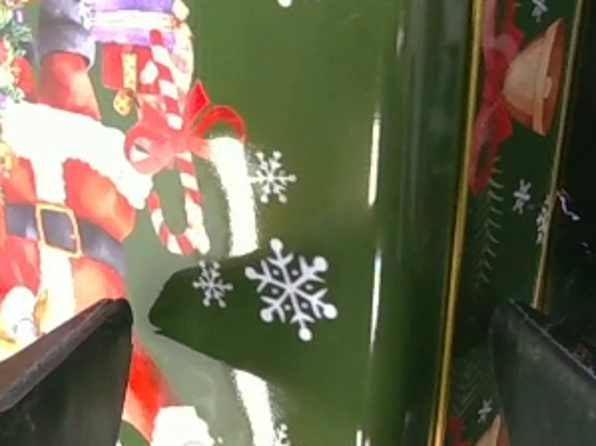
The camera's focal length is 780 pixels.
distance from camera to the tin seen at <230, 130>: 13.2 centimetres
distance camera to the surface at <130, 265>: 15.5 centimetres
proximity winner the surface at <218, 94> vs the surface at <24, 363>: the surface at <24, 363>
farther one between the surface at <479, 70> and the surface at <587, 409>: the surface at <479, 70>
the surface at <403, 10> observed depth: 11.0 centimetres
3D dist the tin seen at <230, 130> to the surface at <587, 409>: 7.1 centimetres
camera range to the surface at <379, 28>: 11.2 centimetres
